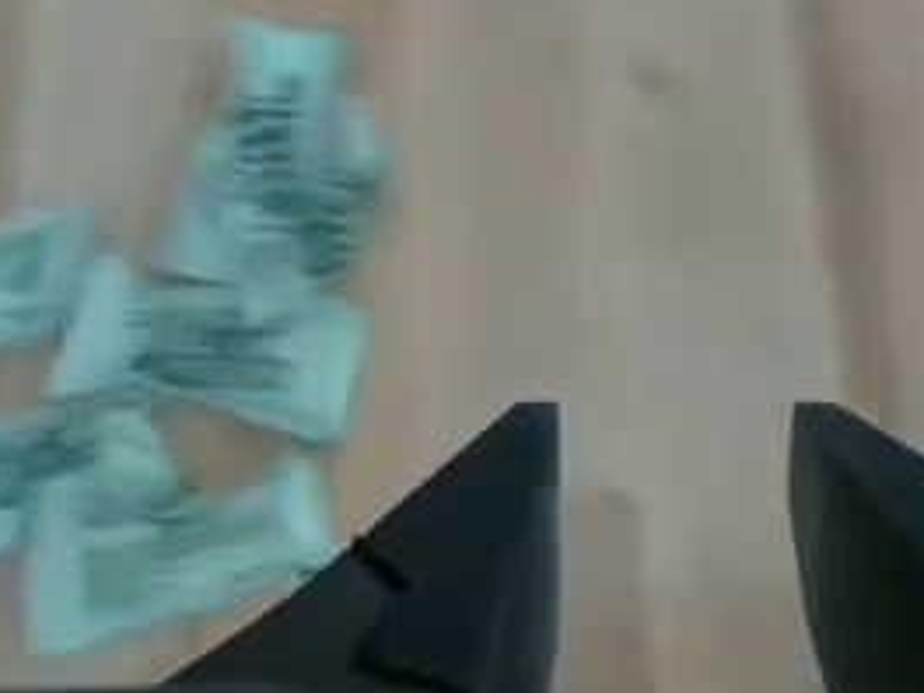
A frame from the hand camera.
### Give me the width of the green-white packet at (152, 551), please.
29 millimetres

### In the real world, how long is the green-white packet at (152, 551)?
59 millimetres

